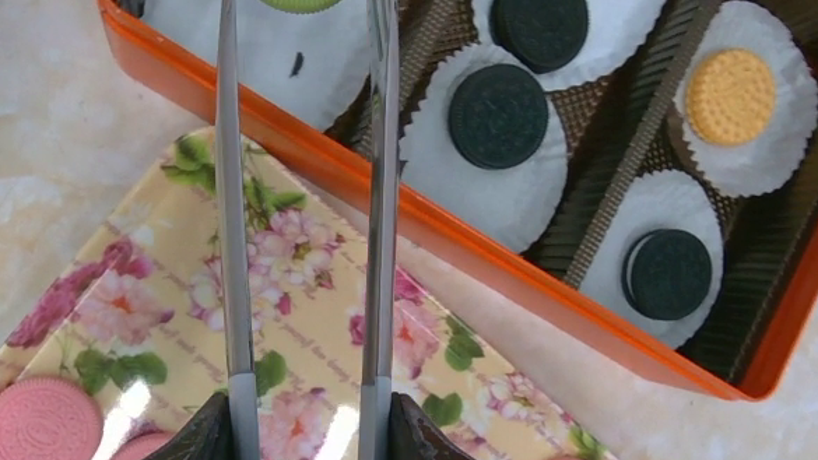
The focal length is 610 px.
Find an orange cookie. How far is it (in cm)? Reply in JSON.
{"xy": [730, 88], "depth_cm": 30.2}
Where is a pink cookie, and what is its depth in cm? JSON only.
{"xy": [42, 427], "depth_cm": 24.3}
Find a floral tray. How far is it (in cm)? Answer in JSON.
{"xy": [120, 332], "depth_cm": 25.3}
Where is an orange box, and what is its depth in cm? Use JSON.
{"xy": [178, 74], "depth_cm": 21.0}
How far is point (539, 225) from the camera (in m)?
0.28
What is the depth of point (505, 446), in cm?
30.1
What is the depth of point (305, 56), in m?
0.26
